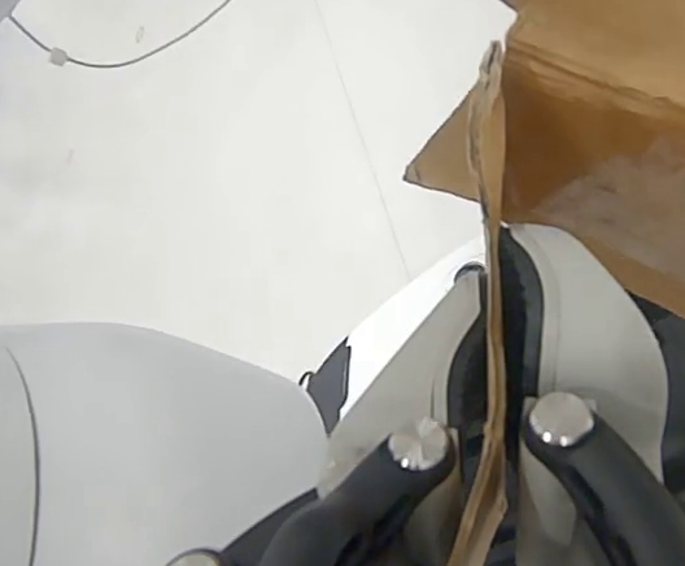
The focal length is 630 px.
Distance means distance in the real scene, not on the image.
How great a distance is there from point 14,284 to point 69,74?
107.9 centimetres

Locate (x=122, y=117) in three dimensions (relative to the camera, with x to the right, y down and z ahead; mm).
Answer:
(-849, -667, 2680)

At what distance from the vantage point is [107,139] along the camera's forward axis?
2.77 meters

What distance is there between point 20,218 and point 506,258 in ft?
12.66

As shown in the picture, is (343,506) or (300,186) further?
(300,186)

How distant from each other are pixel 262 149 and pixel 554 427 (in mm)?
1769

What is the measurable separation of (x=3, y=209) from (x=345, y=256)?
3067 millimetres

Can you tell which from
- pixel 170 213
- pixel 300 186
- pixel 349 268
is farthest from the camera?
pixel 170 213

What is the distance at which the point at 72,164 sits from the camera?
120.65 inches

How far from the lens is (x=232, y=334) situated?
5.921 feet

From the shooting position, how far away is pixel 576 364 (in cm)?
9.0

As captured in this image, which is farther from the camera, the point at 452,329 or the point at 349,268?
the point at 349,268

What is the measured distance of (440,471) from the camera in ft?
0.27

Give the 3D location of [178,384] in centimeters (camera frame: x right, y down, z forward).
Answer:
(-8.0, 5.2, 34.5)

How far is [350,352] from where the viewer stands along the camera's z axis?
0.91 m

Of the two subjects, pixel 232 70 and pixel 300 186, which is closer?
pixel 300 186

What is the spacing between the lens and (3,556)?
25.6 cm

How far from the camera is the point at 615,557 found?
6.8 cm

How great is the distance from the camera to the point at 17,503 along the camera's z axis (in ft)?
0.87

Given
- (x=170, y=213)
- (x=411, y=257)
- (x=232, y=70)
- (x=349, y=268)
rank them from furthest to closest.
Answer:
(x=170, y=213) → (x=232, y=70) → (x=349, y=268) → (x=411, y=257)

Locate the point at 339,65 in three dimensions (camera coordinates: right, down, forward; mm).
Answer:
(7, -538, 1556)

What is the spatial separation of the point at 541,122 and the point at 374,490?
82 millimetres

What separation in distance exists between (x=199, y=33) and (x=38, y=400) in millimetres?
2161
